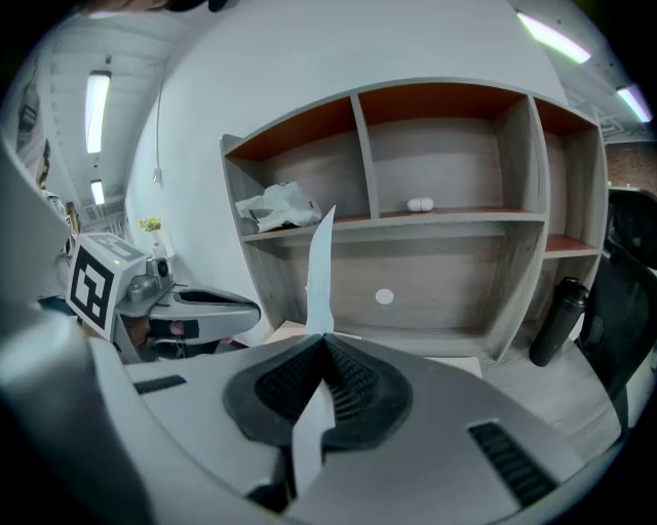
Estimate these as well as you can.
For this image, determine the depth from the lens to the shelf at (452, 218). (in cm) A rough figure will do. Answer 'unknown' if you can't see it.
about 18cm

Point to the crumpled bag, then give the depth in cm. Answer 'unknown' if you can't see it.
(278, 208), 28cm

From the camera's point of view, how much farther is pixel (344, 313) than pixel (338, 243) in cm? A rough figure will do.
about 8cm

